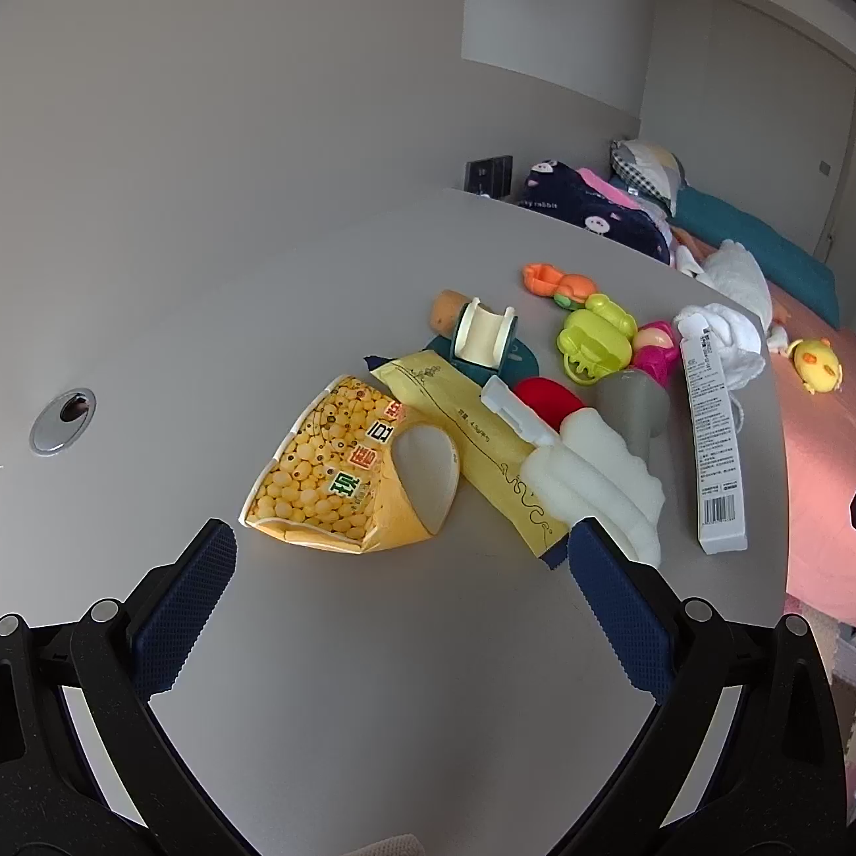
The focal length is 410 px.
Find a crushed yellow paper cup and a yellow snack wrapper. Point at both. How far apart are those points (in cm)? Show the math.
Crushed yellow paper cup: at (363, 477), depth ≈ 18.4 cm
Yellow snack wrapper: at (422, 382), depth ≈ 21.1 cm
Gap across the image ≈ 5.3 cm
Depth gap = 21.1 − 18.4 = 2.7 cm
Distance = √(gap across the image² + depth gap²) = √(5.3² + 2.7²) = 5.9 cm
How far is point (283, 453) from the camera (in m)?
0.19
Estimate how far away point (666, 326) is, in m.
0.25
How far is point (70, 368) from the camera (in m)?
0.24
